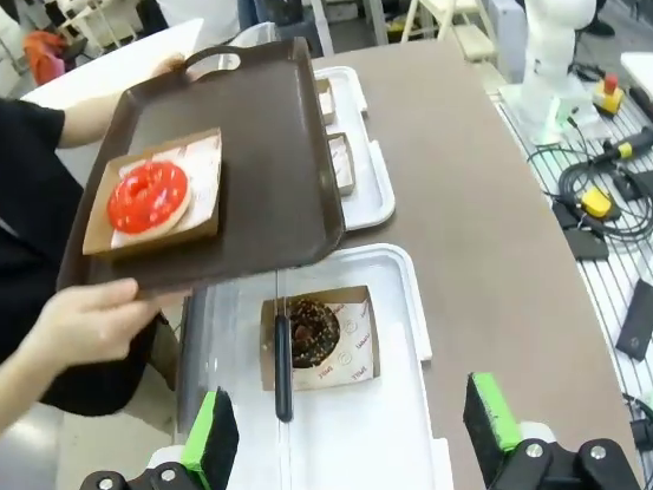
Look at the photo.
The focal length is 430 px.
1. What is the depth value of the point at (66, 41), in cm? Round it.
Estimated at 334 centimetres.
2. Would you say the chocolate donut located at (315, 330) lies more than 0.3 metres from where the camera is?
yes
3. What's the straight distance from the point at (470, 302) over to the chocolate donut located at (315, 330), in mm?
210 millimetres or so.
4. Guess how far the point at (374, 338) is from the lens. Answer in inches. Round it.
It's about 21 inches away.
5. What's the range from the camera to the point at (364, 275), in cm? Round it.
Depth: 59 centimetres.
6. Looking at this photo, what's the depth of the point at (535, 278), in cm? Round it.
55 centimetres, roughly.
